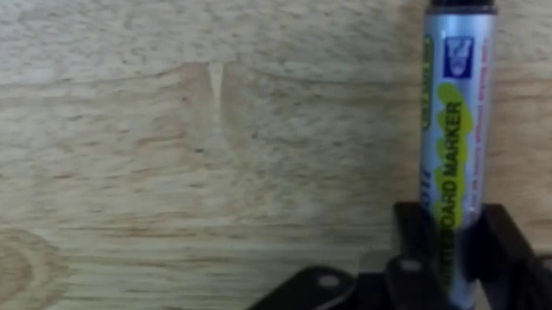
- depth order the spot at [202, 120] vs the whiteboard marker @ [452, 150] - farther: the spot at [202, 120]
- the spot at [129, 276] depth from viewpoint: 19.4 centimeters
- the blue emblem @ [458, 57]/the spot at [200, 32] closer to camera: the blue emblem @ [458, 57]
